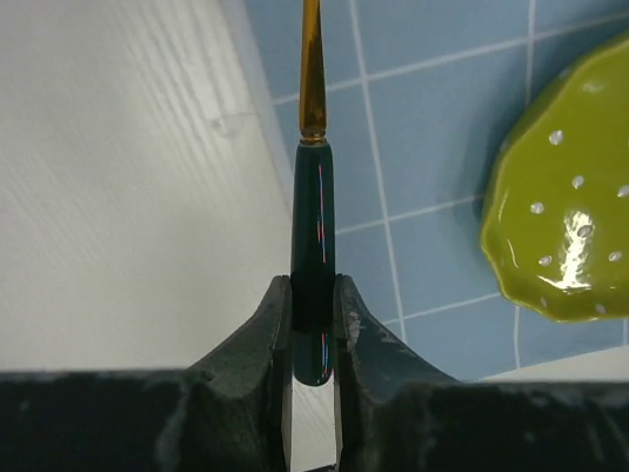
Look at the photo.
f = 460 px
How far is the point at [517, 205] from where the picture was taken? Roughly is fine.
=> approximately 257 millimeters
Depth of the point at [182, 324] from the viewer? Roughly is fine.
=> approximately 289 millimeters
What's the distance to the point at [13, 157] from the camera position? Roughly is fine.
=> approximately 215 millimeters
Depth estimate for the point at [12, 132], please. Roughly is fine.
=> approximately 208 millimeters
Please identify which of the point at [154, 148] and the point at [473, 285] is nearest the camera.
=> the point at [154, 148]
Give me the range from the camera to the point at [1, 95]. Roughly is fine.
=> approximately 199 millimeters
